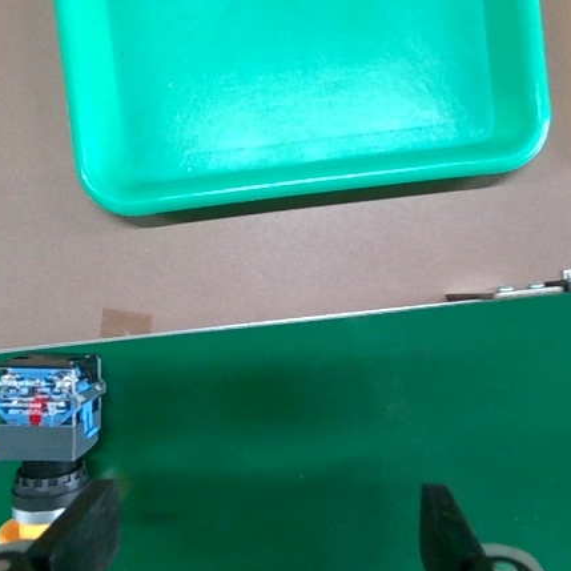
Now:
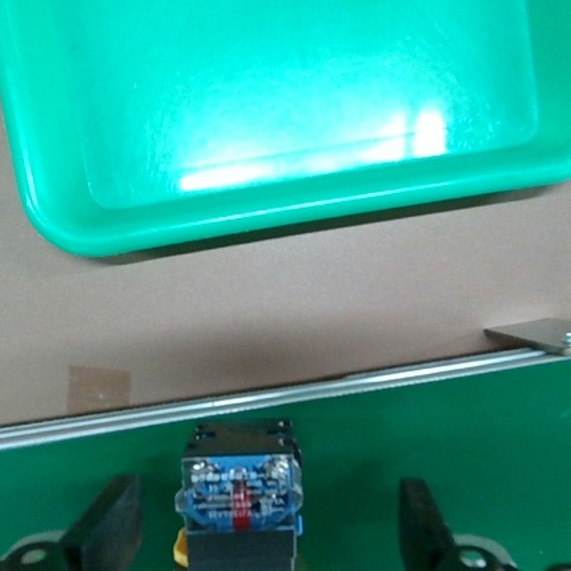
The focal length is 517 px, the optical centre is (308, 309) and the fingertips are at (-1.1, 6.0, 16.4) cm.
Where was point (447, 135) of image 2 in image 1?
[419, 133]
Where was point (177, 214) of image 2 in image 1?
[197, 186]
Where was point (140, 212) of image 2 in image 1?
[168, 184]
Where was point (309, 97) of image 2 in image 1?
[308, 99]
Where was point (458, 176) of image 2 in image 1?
[425, 163]
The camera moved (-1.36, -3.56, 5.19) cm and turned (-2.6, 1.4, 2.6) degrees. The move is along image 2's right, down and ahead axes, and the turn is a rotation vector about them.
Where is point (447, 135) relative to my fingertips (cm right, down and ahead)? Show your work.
In image 1: (419, 133)
Lens distortion: small
Without the rotation = (419, 133) rotated by (2.6, -1.4, -2.6) degrees = (399, 103)
Shift in x = 399 - 447 = -48 px
Pixels from centre = 399 - 308 = 91 px
Depth = (focal length × move right - pixels from centre × move ahead) / shift = (517 × (-1.36) - 91 × 5.19) / (-48) = (-703.12 - 472.29) / (-48) = -1175.41 / (-48) = 24.5 cm
Right of the camera = (x - centre x) × depth / focal length = (447 - 308) × 24.5 / 517 = 6.6 cm
Down from the camera = (y - centre y) × depth / focal length = (135 - 309) × 24.5 / 517 = -8.2 cm
From the fingertips = (right, down, depth) - fingertips = (6.6, -8.2, 24.5) - (-1.1, 6.0, 16.4) = (7.7, -14.2, 8.1) cm
If I closed now, would that point be between the fingertips? no
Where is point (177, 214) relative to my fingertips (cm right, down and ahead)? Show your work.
In image 1: (197, 186)
Lens distortion: small
Without the rotation = (197, 186) rotated by (2.6, -1.4, -2.6) degrees = (176, 166)
Shift in y = 166 - 214 = -48 px
Pixels from centre = 166 - 309 = -143 px
Depth = (focal length × move down - pixels from centre × move ahead) / shift = (517 × (-3.56) - (-143) × 5.19) / (-48) = (-1840.52 - (-742.17)) / (-48) = -1098.35 / (-48) = 22.9 cm
Right of the camera = (x - centre x) × depth / focal length = (177 - 308) × 22.9 / 517 = -5.8 cm
Down from the camera = (y - centre y) × depth / focal length = (214 - 309) × 22.9 / 517 = -4.2 cm
From the fingertips = (right, down, depth) - fingertips = (-5.8, -4.2, 22.9) - (-1.1, 6.0, 16.4) = (-4.7, -10.2, 6.5) cm
If I closed now, would that point be between the fingertips? no
